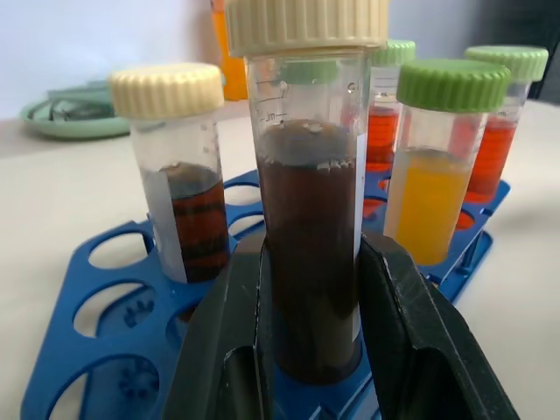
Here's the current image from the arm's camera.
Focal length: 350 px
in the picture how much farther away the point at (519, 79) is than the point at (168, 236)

3.8cm

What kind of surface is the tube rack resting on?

It is resting on a plain, pale, whitish surface.

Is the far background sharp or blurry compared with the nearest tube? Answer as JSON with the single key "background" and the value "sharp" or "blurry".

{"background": "blurry"}

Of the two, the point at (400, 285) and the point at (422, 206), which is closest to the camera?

the point at (400, 285)

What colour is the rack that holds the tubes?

The rack is blue.

